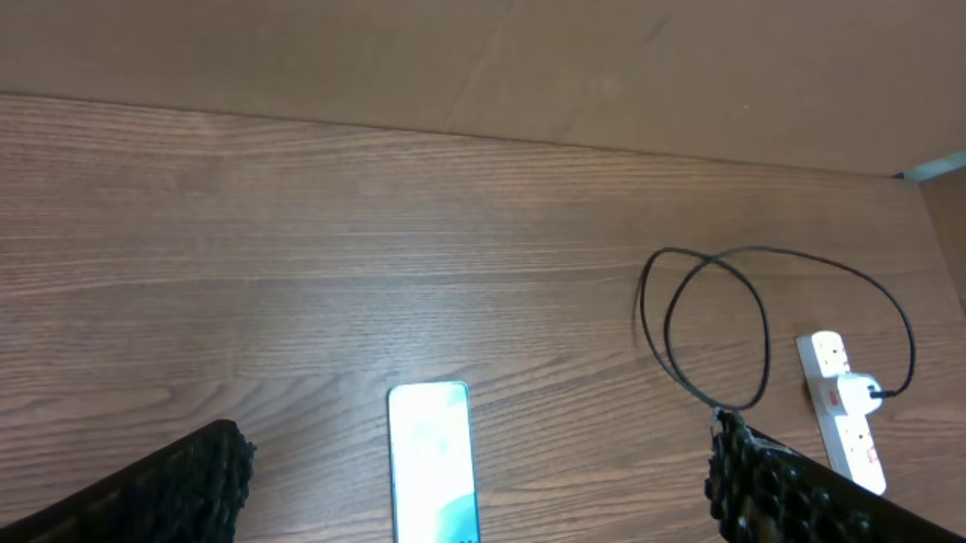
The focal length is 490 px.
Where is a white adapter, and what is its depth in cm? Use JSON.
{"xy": [839, 386], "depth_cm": 59.6}
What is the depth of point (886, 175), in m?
0.85
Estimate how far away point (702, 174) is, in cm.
68.5
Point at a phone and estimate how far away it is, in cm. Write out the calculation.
Location: (430, 429)
Edge pixels: (391, 466), (473, 461)
Apparent size = √((473 − 391)² + (466 − 461)²) = 82 px
Physical size ≈ 7.6 cm
Distance from the camera = focal length × physical size ÷ apparent size = 490 × 7.6 ÷ 82 = 45.4 cm
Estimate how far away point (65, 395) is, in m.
0.37
